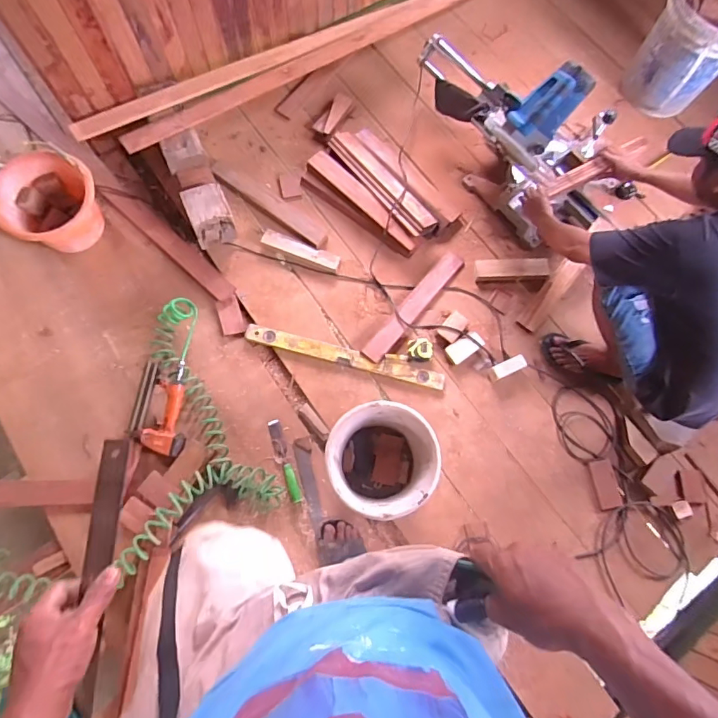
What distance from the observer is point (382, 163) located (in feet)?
4.874

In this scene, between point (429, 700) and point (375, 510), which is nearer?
point (429, 700)

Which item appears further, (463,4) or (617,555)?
(463,4)

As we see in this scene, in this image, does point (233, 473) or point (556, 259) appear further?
point (556, 259)

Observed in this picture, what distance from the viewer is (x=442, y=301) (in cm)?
149.5

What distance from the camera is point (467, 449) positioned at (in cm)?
139.0

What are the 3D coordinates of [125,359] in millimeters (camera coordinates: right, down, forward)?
(-702, -3, 1439)

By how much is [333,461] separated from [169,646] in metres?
0.675

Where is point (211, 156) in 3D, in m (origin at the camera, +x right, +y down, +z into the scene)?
(-0.497, -0.684, 1.568)

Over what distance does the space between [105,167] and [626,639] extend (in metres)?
1.768

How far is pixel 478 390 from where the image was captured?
1430 millimetres

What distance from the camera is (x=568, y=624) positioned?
402mm

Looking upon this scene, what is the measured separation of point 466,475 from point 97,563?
1.029 metres

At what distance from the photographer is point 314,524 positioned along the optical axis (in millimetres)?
1333

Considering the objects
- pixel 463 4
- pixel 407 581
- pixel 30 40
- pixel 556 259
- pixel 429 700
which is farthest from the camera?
pixel 463 4

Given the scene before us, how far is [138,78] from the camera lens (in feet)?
4.804

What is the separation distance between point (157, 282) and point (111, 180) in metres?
0.377

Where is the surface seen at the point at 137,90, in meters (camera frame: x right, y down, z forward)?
(-0.708, -0.861, 1.482)

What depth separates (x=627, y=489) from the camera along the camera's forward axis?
1.359 m

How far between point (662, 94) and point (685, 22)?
23.0 cm

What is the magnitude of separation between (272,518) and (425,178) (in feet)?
3.846

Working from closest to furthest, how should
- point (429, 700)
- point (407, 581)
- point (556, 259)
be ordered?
point (429, 700) < point (407, 581) < point (556, 259)

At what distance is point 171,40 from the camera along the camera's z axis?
4.696 feet
